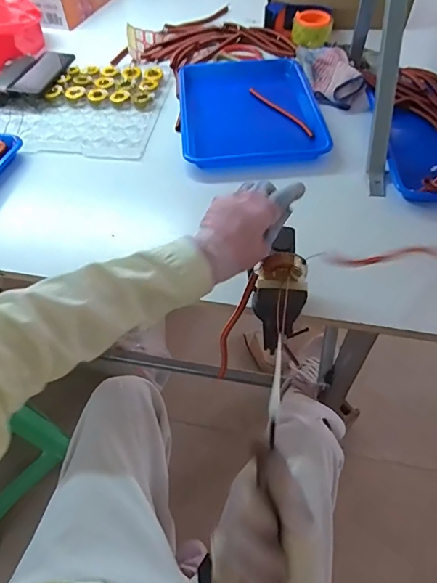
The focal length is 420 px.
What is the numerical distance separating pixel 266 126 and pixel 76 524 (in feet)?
2.30

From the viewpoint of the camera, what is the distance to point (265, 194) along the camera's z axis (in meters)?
0.42

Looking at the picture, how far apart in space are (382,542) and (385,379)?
0.41 m

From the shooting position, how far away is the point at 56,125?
0.79m

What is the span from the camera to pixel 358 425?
1.24 meters

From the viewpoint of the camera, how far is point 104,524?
546 millimetres

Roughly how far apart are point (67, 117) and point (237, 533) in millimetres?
769

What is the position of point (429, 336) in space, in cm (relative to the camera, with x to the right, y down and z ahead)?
(25.3, 5.4, 51.1)

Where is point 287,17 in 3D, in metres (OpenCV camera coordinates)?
(0.156, -0.623, 0.955)

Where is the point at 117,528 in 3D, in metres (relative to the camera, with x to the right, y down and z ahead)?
(-0.129, 0.301, 0.542)

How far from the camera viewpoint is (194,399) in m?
1.36

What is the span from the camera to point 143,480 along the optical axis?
0.62 m

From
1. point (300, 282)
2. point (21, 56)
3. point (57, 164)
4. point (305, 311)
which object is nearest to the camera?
point (300, 282)

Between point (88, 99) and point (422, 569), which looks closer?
point (88, 99)

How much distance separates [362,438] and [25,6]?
4.613ft

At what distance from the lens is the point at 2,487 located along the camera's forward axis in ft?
3.18

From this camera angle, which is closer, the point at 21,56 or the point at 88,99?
the point at 88,99

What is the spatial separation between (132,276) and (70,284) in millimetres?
53

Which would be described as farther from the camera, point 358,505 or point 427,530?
point 358,505

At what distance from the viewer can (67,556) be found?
532mm

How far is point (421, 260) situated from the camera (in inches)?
21.14

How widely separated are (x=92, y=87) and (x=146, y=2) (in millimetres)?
729

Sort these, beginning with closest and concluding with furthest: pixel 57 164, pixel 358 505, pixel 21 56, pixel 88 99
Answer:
pixel 57 164 → pixel 88 99 → pixel 21 56 → pixel 358 505
